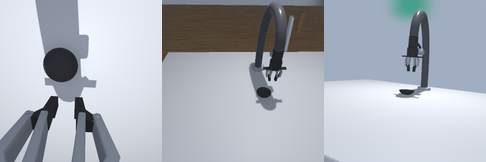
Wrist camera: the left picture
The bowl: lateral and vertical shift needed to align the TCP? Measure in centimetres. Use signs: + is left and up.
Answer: +2.9, +2.1
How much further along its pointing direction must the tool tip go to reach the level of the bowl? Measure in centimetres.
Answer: 12.7
